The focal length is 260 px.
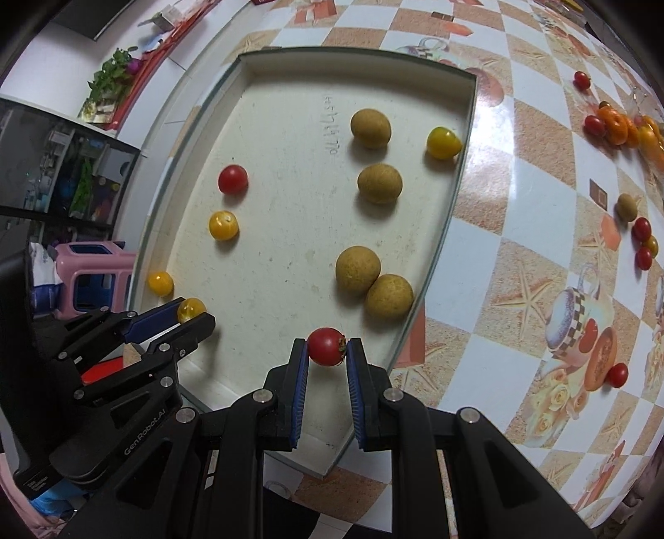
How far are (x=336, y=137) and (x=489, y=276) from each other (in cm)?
14.2

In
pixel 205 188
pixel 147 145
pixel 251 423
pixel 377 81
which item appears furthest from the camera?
pixel 147 145

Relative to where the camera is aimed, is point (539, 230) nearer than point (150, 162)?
Yes

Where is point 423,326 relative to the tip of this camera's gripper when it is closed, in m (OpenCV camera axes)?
(0.061, -0.009, 0.022)

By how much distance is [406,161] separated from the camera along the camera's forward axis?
0.498 feet

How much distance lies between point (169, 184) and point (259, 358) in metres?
0.163

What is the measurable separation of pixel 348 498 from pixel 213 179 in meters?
0.296

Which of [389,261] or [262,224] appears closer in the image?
[389,261]

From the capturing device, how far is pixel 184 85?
0.991m

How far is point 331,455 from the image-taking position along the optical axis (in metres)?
0.155

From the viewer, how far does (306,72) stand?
0.171 meters

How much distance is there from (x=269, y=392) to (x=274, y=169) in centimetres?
15.8

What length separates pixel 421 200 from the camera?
5.90 inches

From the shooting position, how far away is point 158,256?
0.641ft

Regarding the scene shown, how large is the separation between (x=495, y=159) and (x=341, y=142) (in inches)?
4.45

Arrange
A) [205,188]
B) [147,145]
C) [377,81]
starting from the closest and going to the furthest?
[377,81], [205,188], [147,145]

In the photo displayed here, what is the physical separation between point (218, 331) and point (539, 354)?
242 mm

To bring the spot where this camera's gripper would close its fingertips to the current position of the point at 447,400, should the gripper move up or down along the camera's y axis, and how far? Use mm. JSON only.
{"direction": "down", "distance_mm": 42}

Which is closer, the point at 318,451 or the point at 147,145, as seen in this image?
the point at 318,451

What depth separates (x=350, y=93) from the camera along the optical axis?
0.162 m

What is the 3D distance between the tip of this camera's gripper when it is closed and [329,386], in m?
0.048

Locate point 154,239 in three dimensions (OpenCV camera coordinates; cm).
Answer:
(-14.9, -3.8, 18.4)

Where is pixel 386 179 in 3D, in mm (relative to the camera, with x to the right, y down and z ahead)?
(34, -59, 134)

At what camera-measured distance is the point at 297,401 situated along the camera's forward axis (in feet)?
0.253

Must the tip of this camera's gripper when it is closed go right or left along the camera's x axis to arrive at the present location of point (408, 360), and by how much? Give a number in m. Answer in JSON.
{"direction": "right", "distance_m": 0.052}

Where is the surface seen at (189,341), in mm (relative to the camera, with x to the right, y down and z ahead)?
(-86, 36, 142)

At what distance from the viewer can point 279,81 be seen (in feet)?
0.594
